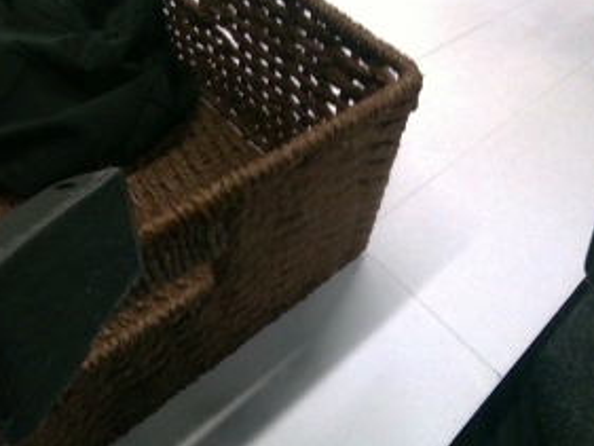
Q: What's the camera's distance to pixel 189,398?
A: The camera is 20.9 cm from pixel 189,398.
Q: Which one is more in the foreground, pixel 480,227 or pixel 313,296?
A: Pixel 313,296 is in front.
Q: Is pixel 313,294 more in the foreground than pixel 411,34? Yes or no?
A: Yes.
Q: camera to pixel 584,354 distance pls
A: Approximately 24.0 cm.
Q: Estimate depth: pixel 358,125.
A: That's 15.0 cm.
